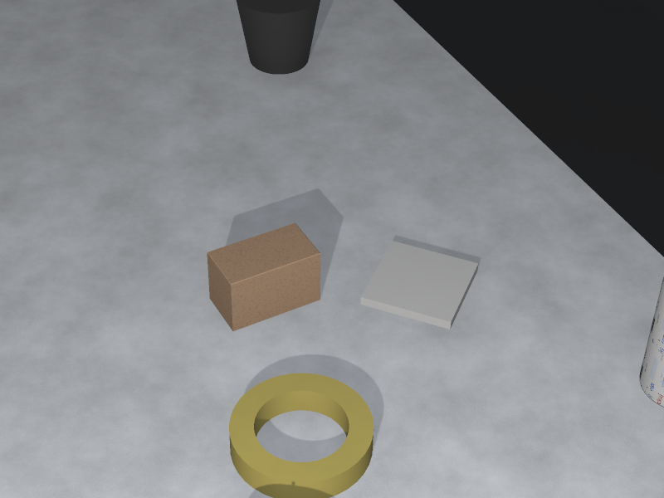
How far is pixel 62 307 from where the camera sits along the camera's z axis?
46.31 inches

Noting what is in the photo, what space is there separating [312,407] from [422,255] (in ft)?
0.70

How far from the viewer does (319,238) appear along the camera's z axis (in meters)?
1.25

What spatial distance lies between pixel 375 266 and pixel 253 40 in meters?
0.35

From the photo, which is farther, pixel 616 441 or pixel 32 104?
pixel 32 104

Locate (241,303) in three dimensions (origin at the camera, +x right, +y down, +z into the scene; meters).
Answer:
(-0.079, 0.047, 1.140)

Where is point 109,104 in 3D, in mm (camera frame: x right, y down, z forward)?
(-242, -156, 1419)

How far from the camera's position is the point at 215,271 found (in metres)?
1.15

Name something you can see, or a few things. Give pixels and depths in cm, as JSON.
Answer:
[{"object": "box", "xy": [264, 276], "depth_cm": 113.4}]

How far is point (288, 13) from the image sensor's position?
1.41 m

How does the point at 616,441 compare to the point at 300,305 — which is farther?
the point at 300,305

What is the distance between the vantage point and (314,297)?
1182 millimetres

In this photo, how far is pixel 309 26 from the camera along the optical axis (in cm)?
143.8

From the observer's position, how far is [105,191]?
130.5 cm

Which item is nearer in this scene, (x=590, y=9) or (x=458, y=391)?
(x=458, y=391)

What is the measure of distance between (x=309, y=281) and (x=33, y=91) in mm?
456

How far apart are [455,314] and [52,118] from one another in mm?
510

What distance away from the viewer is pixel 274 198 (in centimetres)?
130.0
